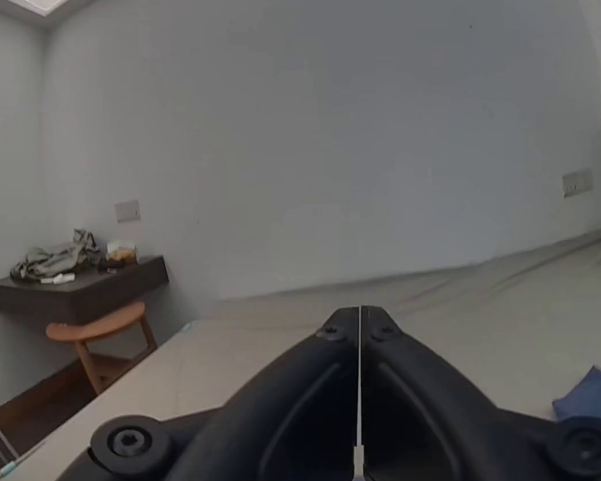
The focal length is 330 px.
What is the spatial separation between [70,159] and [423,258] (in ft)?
6.61

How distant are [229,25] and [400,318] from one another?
4.738 ft

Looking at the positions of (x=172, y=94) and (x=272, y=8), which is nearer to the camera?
(x=272, y=8)

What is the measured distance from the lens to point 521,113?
1079 millimetres

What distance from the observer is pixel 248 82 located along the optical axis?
1323 mm

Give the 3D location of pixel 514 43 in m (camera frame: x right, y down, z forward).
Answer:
(0.920, -0.831, 1.012)

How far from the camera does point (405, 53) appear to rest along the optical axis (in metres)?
1.14

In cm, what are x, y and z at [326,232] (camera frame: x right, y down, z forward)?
(11.0, -3.3, 138.0)

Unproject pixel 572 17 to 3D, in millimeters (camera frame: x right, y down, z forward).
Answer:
(1269, -1002, 891)

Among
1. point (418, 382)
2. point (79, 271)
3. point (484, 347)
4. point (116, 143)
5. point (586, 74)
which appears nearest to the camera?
point (418, 382)

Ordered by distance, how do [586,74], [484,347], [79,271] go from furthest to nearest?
1. [79,271]
2. [586,74]
3. [484,347]

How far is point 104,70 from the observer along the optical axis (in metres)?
1.49

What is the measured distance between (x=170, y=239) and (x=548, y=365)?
157.7 cm

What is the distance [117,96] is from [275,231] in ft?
3.75

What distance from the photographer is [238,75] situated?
4.353ft

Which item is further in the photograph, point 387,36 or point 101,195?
point 101,195

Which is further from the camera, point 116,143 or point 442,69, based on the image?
point 116,143

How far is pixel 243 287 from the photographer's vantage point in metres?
1.53

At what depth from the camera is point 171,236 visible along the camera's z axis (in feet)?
5.15

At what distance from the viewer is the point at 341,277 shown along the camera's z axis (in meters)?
1.41

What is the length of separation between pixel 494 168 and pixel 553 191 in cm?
31.6

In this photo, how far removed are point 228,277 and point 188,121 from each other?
2.466 ft

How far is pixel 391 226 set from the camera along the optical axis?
1312 mm
